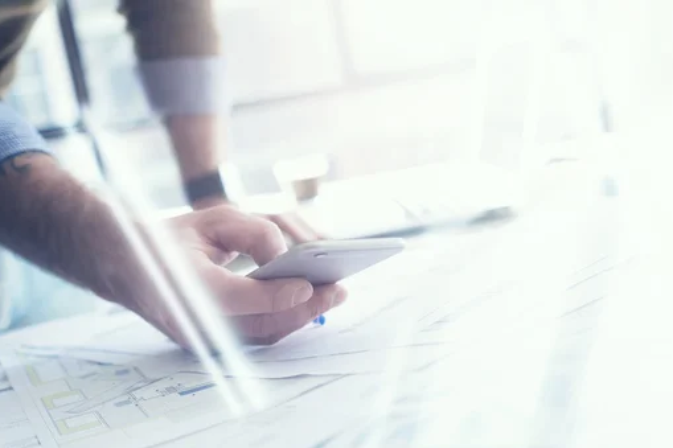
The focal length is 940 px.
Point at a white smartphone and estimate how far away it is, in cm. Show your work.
Position in the image: (329, 259)
Opposite edges: (249, 274), (403, 246)
Span in pixels = √((403 − 249)² + (274 − 246)²) = 157 px
Actual span ≈ 12.5 cm
Distance from the camera = focal length × actual span ÷ span in pixels = 940 × 12.5 ÷ 157 = 74.8 cm
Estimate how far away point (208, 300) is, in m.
0.794
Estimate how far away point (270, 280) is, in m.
0.772
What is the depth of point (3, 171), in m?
0.988
